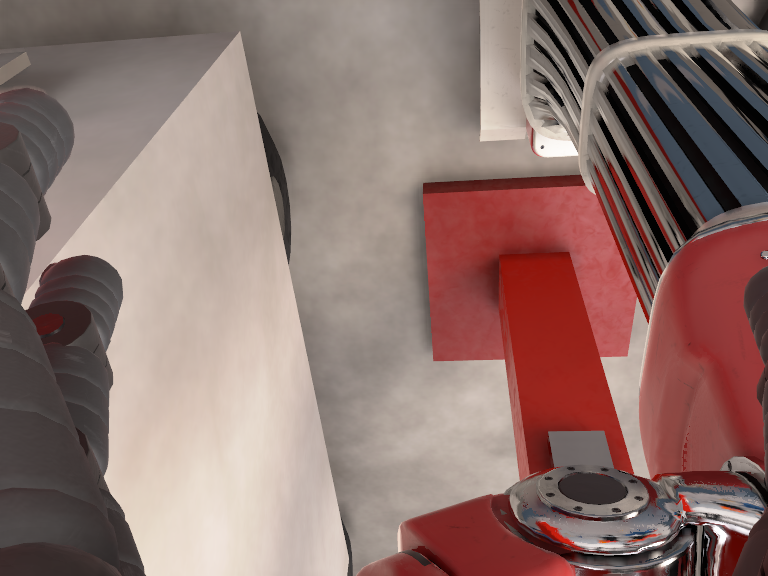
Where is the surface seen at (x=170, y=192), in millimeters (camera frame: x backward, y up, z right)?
(-945, 133, -297)

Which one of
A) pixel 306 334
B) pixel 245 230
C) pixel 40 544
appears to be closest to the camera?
pixel 40 544

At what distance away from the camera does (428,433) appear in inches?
90.13

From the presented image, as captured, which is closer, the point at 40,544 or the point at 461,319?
the point at 40,544

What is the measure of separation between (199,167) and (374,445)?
4.917 feet

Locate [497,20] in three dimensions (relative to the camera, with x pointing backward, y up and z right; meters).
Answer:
(-1.370, 0.540, 0.229)

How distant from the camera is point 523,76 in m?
1.30

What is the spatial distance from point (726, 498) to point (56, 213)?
0.69 meters

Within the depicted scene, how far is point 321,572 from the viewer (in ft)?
6.09

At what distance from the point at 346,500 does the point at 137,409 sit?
6.011 feet

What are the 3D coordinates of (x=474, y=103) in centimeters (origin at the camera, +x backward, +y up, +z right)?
(-160.7, 43.7, 21.4)

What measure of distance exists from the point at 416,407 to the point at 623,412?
663 mm

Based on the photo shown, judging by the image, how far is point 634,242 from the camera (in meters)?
0.70

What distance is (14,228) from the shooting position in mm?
92

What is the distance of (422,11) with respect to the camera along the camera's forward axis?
4.896 feet

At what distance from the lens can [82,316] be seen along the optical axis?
12.7 centimetres

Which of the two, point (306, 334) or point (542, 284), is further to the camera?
point (306, 334)

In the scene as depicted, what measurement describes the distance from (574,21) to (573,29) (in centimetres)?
5.9

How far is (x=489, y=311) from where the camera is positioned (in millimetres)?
1894

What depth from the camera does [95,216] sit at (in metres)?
0.74

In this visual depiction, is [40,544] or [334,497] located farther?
[334,497]

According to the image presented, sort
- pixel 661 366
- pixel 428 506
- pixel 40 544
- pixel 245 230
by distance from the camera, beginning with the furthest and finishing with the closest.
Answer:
pixel 428 506 > pixel 245 230 > pixel 661 366 > pixel 40 544

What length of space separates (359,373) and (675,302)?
1.72m
